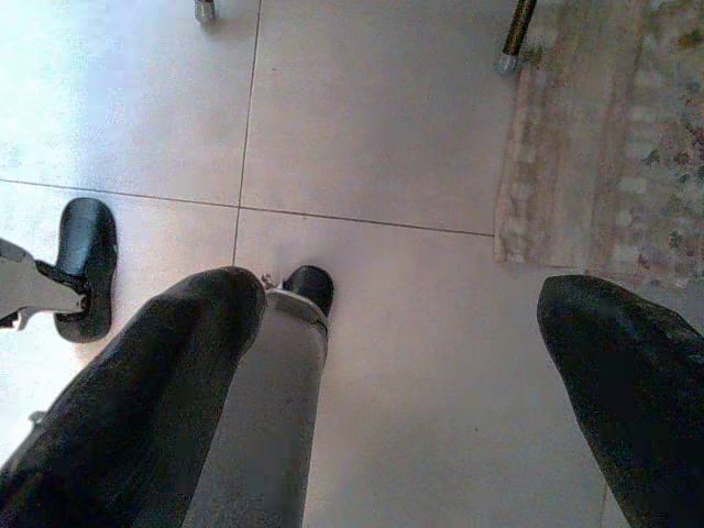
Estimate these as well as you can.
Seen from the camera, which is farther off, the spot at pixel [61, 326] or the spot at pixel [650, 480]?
The spot at pixel [61, 326].
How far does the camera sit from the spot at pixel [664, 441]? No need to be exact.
~63mm.
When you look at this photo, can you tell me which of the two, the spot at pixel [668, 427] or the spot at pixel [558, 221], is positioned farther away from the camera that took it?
The spot at pixel [558, 221].
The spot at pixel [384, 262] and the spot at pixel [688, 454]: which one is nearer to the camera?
The spot at pixel [688, 454].
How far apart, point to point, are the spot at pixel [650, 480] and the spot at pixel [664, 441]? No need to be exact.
~8mm.
